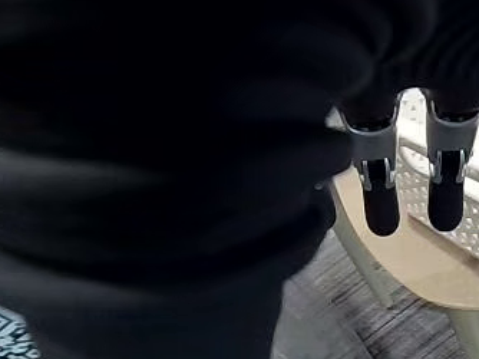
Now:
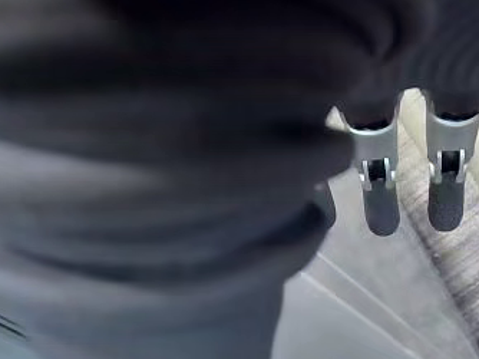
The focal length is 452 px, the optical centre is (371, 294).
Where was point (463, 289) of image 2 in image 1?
out of view
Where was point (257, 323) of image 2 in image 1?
on the gripper
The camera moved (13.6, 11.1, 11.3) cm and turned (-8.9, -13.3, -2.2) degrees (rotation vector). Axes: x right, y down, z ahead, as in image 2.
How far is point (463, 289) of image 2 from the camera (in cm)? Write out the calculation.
In image 1: out of view, so can't triangulate
Depth by eye ≈ 62.2 cm
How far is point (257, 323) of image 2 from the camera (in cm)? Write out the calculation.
In image 1: it moves with the camera, so can't triangulate
Depth by eye ≈ 7.0 cm
